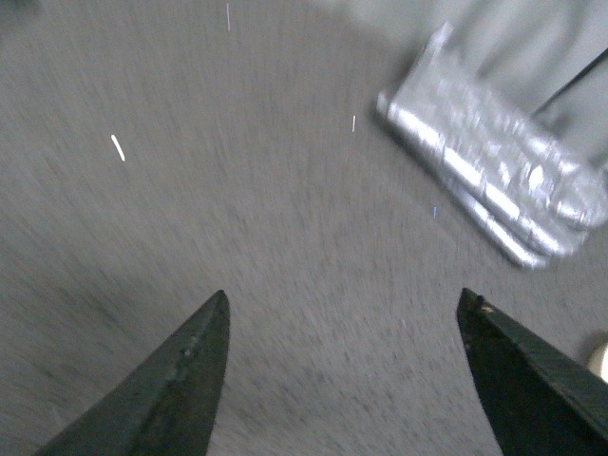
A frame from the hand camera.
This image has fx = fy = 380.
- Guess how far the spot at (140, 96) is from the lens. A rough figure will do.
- It's 27 centimeters away.
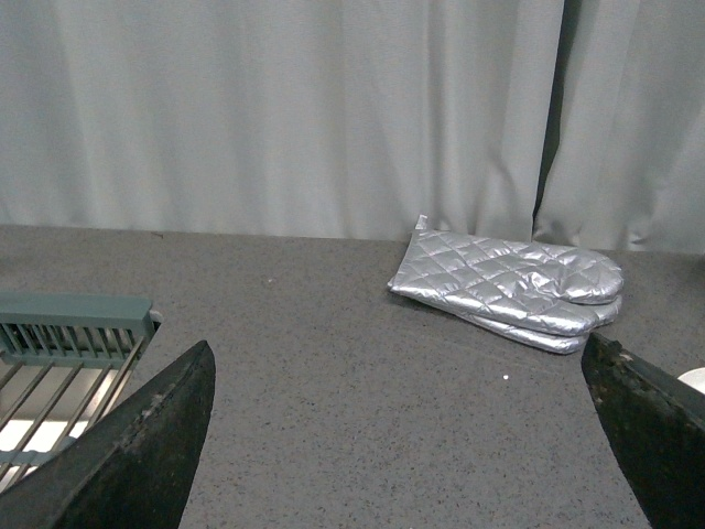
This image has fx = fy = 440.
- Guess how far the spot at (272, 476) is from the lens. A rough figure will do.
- It's 35 centimeters away.
